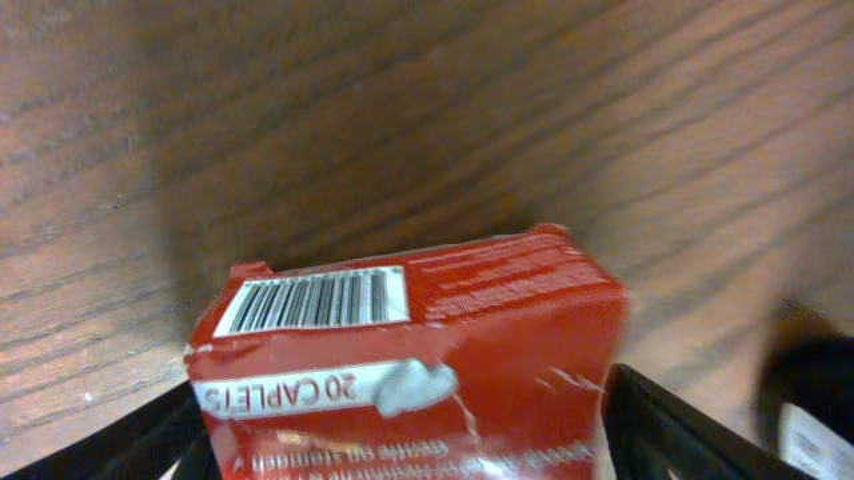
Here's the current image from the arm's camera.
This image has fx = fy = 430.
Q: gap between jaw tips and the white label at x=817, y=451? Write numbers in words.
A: ten centimetres
